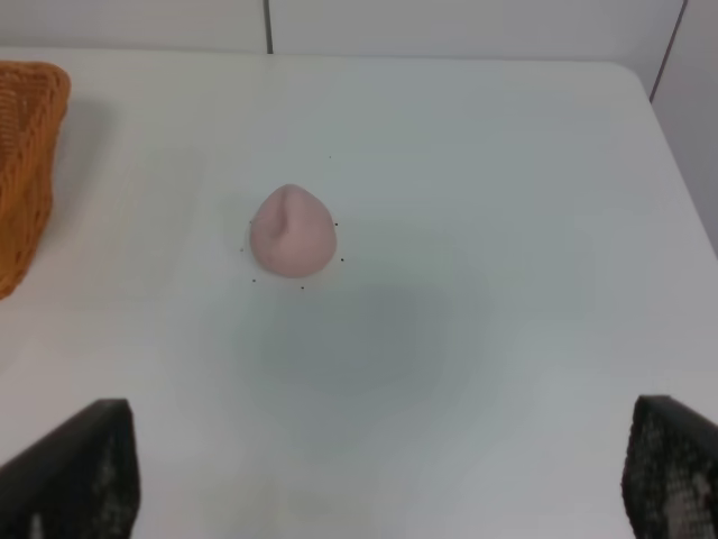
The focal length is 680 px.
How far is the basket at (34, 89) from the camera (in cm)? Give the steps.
Real span ≈ 14.0 cm
Edges: (34, 63), (34, 254)
Span in the image = 254 − 63 = 191 px
Distance = focal length × real span ÷ span in the image = 680 × 14.0 ÷ 191 = 49.8 cm
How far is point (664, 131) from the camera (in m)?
0.737
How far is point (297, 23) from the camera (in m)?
0.681
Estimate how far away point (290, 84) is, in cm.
65.8
